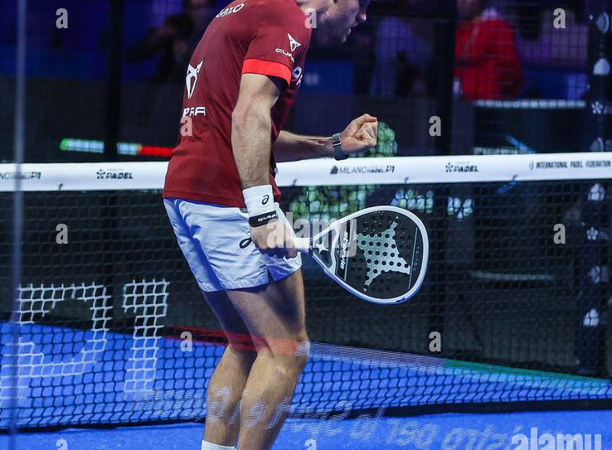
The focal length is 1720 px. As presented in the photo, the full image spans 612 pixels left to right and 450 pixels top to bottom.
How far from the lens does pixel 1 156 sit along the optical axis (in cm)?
1062

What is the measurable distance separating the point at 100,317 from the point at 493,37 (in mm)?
2673

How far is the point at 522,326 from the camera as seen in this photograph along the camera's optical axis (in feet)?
29.4

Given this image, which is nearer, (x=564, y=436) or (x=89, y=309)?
(x=564, y=436)

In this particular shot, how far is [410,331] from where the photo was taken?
9103mm

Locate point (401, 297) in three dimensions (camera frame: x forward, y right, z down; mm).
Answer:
(5737, 320, 241)

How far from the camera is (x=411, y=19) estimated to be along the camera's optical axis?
9197 millimetres

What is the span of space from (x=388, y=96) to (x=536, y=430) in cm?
248

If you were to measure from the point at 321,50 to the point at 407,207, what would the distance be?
1835 millimetres

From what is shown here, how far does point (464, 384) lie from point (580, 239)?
3.02 feet

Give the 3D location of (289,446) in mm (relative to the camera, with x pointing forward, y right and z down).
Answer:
(7215, -68, 931)

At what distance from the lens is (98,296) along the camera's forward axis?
9575 millimetres

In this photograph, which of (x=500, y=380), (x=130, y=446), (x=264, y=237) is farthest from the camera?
(x=500, y=380)

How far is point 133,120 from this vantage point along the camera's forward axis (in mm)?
9946

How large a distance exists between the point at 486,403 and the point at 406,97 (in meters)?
1.96

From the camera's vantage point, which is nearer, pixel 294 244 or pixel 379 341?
pixel 294 244

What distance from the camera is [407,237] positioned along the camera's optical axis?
231 inches

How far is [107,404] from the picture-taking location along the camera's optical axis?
7.91 m

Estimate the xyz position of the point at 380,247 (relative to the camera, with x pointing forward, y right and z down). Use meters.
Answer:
(5.82, 0.25, 0.08)

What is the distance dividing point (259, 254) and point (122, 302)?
4.54 m

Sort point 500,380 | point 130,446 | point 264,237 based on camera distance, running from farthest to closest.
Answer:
point 500,380 → point 130,446 → point 264,237

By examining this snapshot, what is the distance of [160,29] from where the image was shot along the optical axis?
10164 mm
